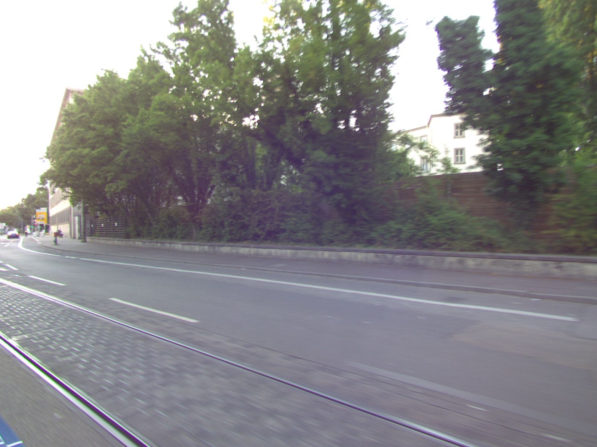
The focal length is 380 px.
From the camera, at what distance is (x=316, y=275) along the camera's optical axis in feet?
39.0

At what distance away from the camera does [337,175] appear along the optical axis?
13730mm

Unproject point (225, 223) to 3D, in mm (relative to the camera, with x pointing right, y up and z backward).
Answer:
(-3814, -28, -19806)

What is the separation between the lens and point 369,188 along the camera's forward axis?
14.2 meters

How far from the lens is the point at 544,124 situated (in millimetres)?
10820

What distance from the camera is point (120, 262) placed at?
773 inches

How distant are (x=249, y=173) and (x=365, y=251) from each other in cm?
828

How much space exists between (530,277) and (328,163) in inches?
263

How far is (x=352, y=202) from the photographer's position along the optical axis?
14.2m

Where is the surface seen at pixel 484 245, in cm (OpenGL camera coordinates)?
(557, -65, -1163)

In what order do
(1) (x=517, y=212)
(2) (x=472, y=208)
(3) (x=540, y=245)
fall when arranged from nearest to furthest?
(3) (x=540, y=245), (1) (x=517, y=212), (2) (x=472, y=208)

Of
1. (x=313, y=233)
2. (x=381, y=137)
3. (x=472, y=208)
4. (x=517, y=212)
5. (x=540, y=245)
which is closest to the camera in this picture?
(x=540, y=245)

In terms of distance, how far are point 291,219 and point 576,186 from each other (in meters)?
10.3

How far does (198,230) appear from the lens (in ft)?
76.7

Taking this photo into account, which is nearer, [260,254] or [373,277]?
[373,277]

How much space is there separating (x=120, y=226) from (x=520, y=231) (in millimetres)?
30161

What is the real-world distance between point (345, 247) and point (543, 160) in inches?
276

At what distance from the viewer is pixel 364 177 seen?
1335 cm

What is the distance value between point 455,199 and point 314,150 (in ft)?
18.9

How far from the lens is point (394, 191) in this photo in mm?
16343

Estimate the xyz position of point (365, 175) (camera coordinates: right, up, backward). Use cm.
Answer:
(264, 187, -1530)

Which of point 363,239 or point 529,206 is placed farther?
point 363,239
